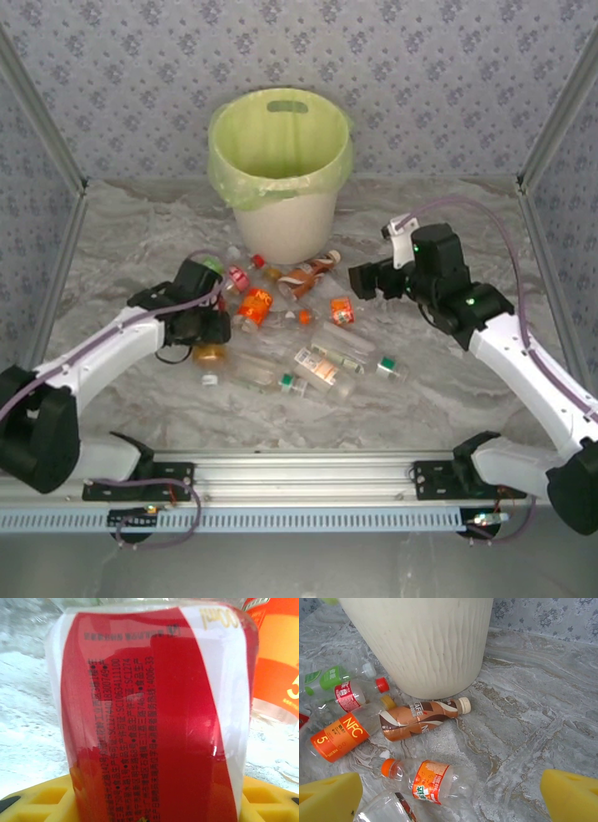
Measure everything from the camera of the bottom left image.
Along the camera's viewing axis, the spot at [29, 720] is 15.2 cm out.
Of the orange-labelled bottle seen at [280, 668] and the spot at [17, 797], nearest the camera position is the spot at [17, 797].
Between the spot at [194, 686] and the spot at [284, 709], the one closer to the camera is the spot at [194, 686].
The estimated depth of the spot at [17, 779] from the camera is 15.5 cm.
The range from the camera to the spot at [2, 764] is 15.3 cm.
